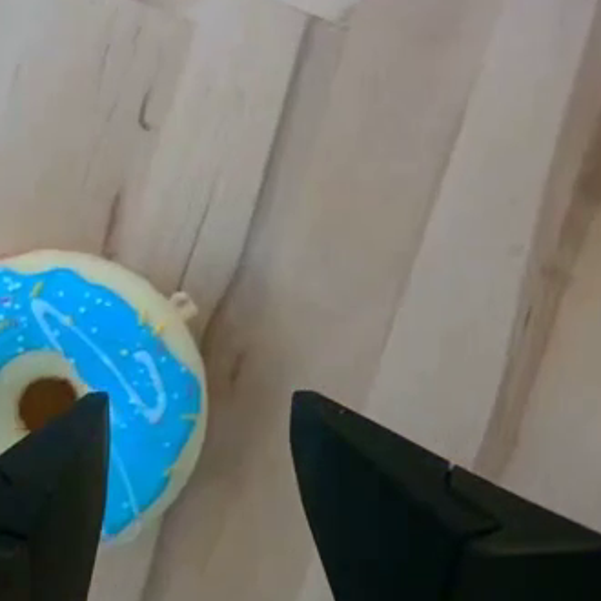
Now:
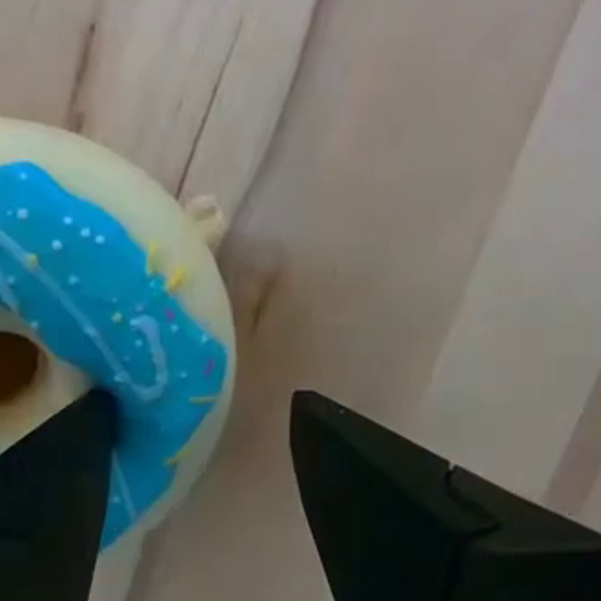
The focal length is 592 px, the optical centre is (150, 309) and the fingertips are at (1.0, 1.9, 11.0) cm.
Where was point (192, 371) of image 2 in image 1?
[180, 393]
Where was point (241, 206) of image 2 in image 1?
[218, 307]
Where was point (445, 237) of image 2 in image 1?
[362, 324]
